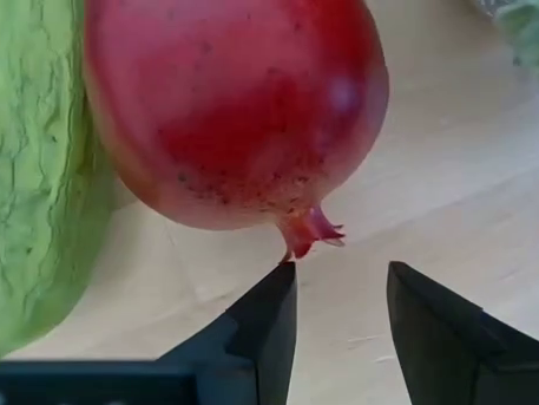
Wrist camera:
Measure how far the wrinkled green gourd @ x=19, y=165 sits above or below the gripper's centerline in the wrist view. (in cm) Round it. Reply in plain English.
Just 3cm up.
Distance of the red pomegranate @ x=232, y=106 from the gripper fingertips? (in cm) Round it. Reply in plain English.
Distance is 6cm.
How far left/right must the TCP travel to sit in line with the wrinkled green gourd @ x=19, y=165? (in cm) Round it. Reply in plain English.
Maybe 10cm to the left.
